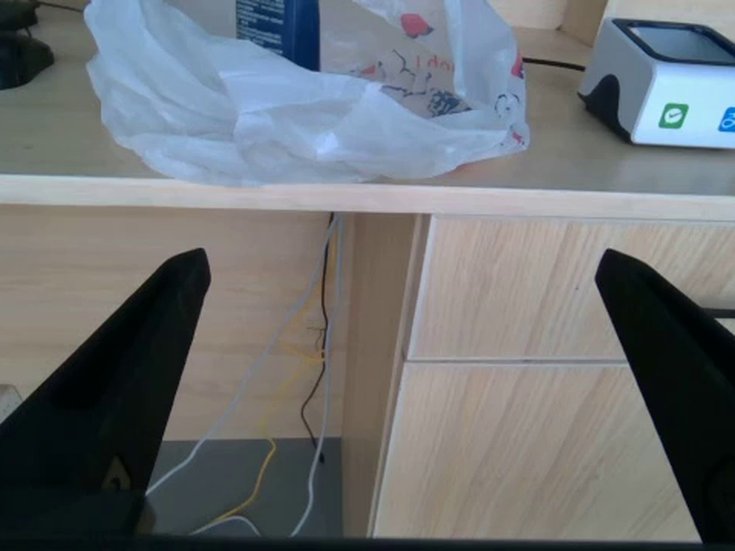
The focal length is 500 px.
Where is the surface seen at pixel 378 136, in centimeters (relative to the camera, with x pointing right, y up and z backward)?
(0.4, 6.2, -22.4)

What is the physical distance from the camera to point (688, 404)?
0.299 ft

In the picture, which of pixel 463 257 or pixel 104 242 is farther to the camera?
pixel 104 242

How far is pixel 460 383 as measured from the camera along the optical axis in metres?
0.393

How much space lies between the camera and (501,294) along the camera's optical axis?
34.0 cm

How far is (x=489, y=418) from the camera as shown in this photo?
0.419 meters

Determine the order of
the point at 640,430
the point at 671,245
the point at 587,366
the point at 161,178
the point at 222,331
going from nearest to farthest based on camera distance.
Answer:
the point at 161,178 < the point at 671,245 < the point at 587,366 < the point at 640,430 < the point at 222,331

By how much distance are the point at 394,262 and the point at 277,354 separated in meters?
0.649

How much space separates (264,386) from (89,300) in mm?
375

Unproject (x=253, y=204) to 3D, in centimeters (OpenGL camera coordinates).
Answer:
(-6.7, 4.0, -28.3)

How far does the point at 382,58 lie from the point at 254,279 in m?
0.593

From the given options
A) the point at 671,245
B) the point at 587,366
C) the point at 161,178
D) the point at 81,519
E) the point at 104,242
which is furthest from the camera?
the point at 104,242

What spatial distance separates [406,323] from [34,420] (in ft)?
1.013

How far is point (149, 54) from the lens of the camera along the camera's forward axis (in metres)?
0.270

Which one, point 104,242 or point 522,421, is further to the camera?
point 104,242

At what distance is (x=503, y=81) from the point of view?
0.331 metres

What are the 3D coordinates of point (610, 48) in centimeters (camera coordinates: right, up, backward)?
(19.1, 18.0, -39.4)

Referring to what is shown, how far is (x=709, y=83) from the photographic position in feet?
1.146

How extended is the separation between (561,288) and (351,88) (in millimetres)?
209

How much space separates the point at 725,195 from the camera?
11.88 inches

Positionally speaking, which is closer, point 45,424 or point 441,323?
point 45,424

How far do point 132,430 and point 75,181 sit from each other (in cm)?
24.0

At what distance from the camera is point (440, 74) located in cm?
34.3
